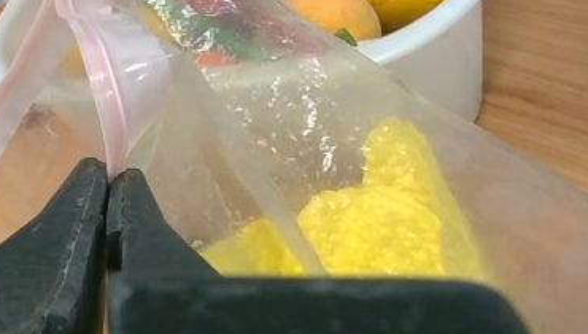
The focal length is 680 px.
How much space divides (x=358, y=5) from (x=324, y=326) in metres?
0.46

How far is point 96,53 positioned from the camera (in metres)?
0.17

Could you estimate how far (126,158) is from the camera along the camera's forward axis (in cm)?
14.2

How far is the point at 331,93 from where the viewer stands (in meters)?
0.21

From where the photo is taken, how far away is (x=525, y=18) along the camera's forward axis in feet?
1.73

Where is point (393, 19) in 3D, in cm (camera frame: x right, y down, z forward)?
(7.0, -10.8, 51.8)

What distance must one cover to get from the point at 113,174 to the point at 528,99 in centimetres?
40.5

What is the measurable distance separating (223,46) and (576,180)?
31.2cm

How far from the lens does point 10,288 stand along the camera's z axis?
0.252 feet

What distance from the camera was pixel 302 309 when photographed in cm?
3.5

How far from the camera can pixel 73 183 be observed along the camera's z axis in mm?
123

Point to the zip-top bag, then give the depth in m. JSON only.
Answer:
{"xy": [267, 99], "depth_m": 0.197}

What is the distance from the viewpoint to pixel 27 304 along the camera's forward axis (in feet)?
0.24

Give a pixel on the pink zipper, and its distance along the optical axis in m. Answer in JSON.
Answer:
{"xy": [104, 59], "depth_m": 0.166}

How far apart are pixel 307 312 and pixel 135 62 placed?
0.468ft

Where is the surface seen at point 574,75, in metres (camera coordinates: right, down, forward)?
(0.178, -0.062, 0.490)
